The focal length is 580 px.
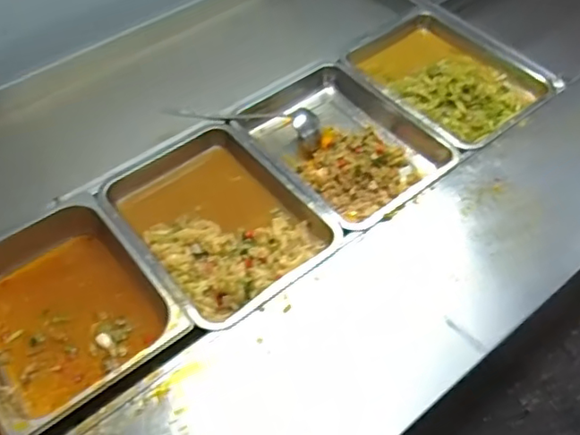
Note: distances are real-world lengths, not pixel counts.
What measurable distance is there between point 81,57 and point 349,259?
79.1 centimetres

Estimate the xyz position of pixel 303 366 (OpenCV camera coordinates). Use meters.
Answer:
(0.018, 0.196, 0.764)

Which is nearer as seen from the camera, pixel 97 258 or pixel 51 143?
pixel 97 258

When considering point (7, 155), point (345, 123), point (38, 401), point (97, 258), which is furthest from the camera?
point (7, 155)

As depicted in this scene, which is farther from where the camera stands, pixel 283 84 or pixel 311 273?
pixel 283 84

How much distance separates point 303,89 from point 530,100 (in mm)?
415

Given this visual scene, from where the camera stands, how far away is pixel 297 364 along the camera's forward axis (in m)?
0.77

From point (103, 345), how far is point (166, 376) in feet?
0.44

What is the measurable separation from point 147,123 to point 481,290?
2.812 feet

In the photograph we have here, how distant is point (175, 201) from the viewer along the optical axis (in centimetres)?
98.3

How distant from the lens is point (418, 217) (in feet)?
2.92

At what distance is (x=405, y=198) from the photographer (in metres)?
0.92

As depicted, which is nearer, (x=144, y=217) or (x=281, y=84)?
(x=144, y=217)

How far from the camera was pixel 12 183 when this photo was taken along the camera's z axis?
1.21 meters

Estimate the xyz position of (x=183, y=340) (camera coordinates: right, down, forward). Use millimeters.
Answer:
(-146, 168, 796)

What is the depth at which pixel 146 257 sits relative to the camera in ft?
2.81

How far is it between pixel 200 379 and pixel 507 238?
48.8cm

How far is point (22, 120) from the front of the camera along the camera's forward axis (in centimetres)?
122.2

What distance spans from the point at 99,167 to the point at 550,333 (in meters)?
1.21

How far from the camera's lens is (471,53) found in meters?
1.14

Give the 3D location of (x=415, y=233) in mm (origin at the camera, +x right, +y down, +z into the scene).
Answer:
(190, 24, 873)

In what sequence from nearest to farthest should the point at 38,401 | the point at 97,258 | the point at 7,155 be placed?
the point at 38,401, the point at 97,258, the point at 7,155

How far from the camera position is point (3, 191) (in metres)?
1.20
